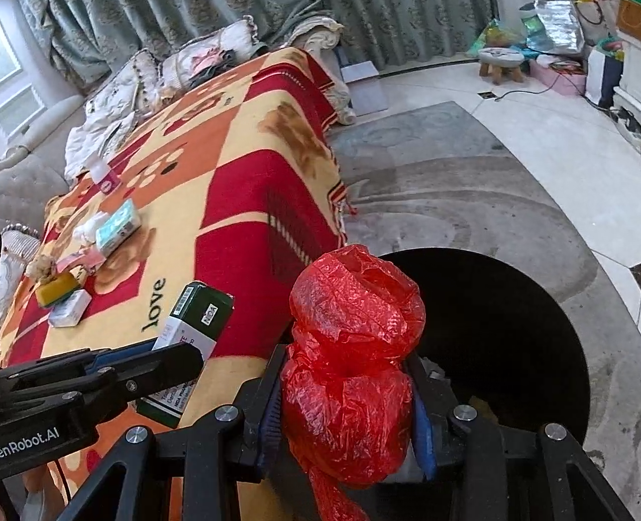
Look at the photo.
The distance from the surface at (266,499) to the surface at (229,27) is 190 centimetres.
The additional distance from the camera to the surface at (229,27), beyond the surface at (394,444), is 123 centimetres.
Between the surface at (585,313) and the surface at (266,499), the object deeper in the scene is the surface at (585,313).
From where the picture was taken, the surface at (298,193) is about 39 centimetres away.
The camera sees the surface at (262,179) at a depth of 33 centimetres.
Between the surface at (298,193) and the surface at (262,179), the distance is 7 centimetres.
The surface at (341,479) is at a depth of 8 centimetres.
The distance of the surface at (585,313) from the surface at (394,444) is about 74 centimetres.
